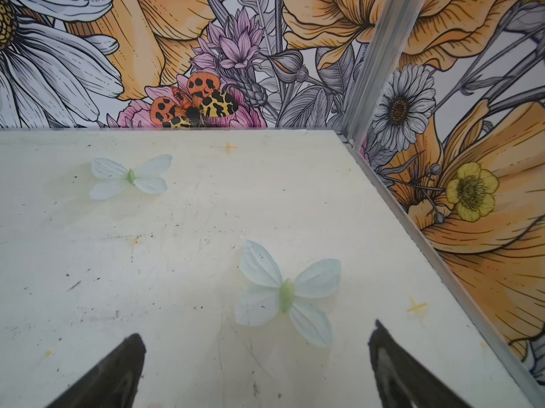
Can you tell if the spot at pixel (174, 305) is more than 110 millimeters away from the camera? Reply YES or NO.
YES

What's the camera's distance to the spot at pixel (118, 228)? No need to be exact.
233 millimeters

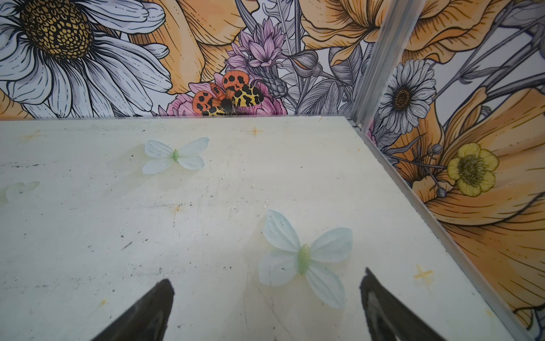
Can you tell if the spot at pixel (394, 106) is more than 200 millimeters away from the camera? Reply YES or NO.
YES

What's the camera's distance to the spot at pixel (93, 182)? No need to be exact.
263 millimeters

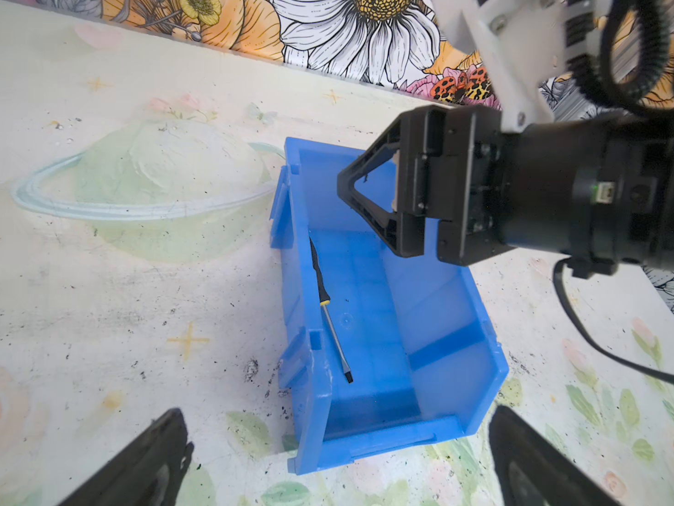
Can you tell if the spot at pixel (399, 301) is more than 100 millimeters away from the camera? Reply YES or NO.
YES

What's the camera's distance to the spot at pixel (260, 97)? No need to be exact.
462 millimeters

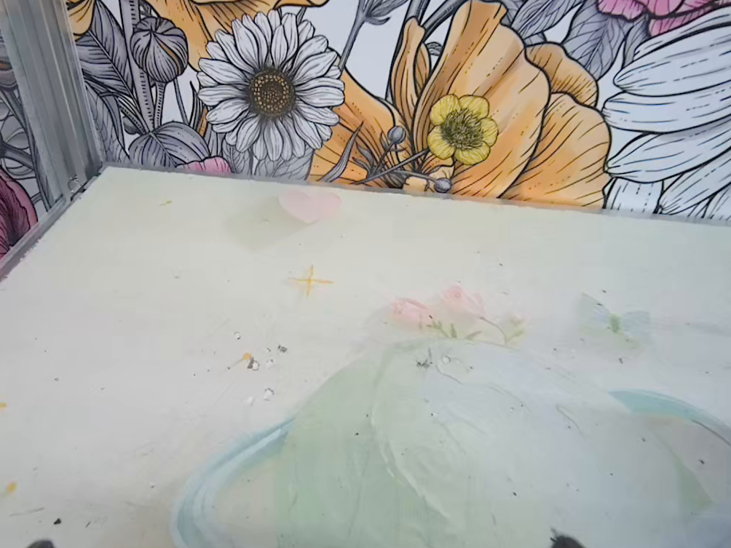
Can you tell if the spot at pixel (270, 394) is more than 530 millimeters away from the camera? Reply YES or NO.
NO

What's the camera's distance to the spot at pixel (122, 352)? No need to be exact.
263 millimeters

